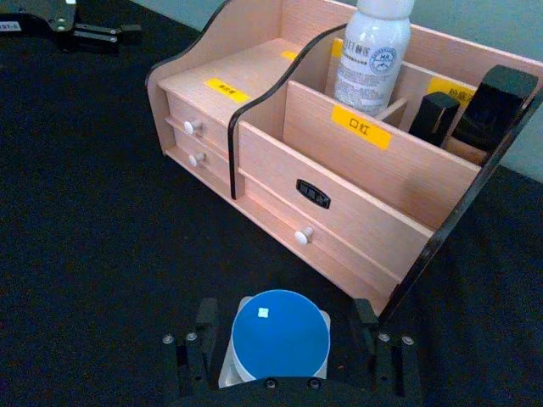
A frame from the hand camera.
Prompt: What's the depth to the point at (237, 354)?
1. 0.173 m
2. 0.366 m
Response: 1

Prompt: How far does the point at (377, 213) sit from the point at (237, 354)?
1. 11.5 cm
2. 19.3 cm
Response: 1

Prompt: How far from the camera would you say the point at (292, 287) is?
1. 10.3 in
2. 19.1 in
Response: 1

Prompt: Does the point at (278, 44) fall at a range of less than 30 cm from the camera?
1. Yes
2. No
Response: 2

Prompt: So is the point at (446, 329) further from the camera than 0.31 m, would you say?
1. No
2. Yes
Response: 1

